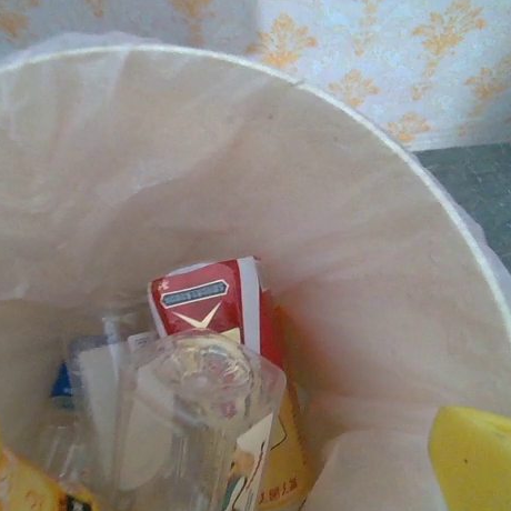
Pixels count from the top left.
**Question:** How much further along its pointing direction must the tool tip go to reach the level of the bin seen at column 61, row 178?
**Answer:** 15.3 cm

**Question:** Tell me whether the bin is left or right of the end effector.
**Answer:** left

